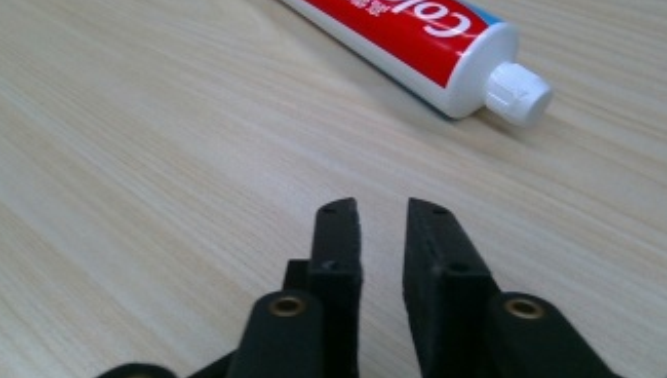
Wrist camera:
<question>Please estimate how far the point at (72,342) lies from the toothpaste tube at (384,11).
1. 8.1 cm
2. 4.2 cm
3. 2.2 cm
4. 15.7 cm</question>
<answer>4</answer>
<question>Please estimate how far the point at (440,60) lies from the point at (454,64).</question>
<answer>0.6 cm</answer>
<question>Please estimate how far the point at (376,136) lies from the point at (526,155).
1. 5.7 cm
2. 3.5 cm</question>
<answer>1</answer>
<question>Please estimate how far the point at (126,317) lies from the point at (565,243).
1. 7.8 cm
2. 52.4 cm
3. 14.8 cm
4. 27.8 cm</question>
<answer>3</answer>
<question>Range to the toothpaste tube at (384,11)?
1. 3.9 cm
2. 8.1 cm
3. 16.8 cm</question>
<answer>3</answer>
<question>Along the viewing direction, how far away is the point at (440,60)?
1. 15.5 cm
2. 31.0 cm</question>
<answer>1</answer>
<question>Does the point at (72,342) appear deeper in the image than the point at (376,136)?
1. Yes
2. No</question>
<answer>2</answer>
